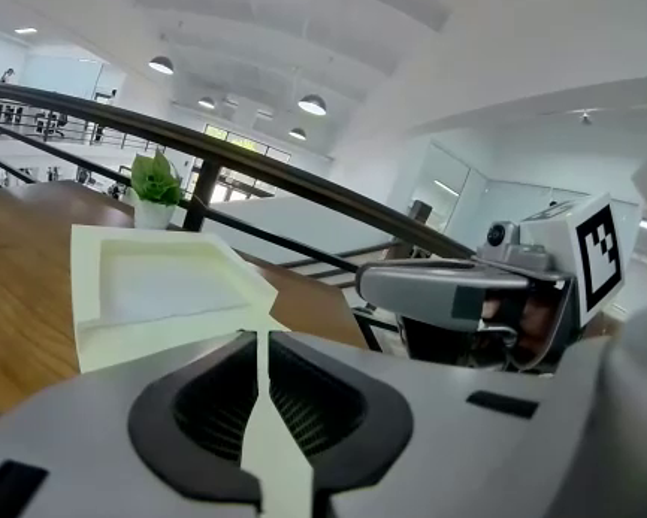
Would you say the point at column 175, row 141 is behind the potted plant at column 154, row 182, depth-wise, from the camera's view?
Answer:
Yes
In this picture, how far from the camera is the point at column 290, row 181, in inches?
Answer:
Maybe 24.1 in.
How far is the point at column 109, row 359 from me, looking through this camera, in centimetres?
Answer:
17.5 cm, roughly.
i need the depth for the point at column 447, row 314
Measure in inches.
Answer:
5.1 in from the camera.
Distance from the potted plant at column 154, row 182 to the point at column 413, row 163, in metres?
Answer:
~3.627 m
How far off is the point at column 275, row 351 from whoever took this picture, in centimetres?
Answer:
Looks like 10.3 cm.
